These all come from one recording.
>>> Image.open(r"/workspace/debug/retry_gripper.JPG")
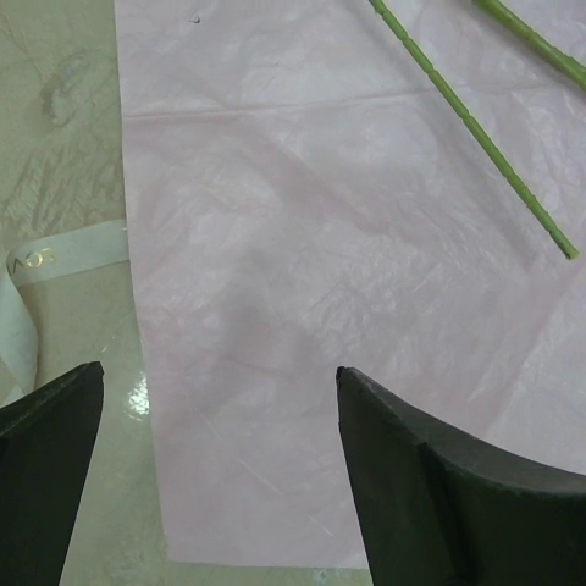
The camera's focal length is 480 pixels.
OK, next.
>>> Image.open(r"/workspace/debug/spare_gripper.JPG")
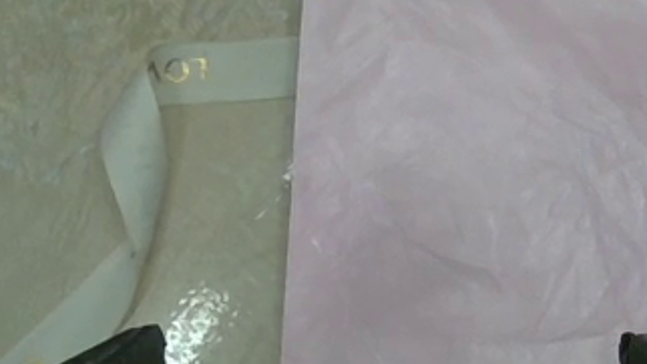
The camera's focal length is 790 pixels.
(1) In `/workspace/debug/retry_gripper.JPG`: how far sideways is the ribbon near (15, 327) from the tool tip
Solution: Left: 12.2 centimetres
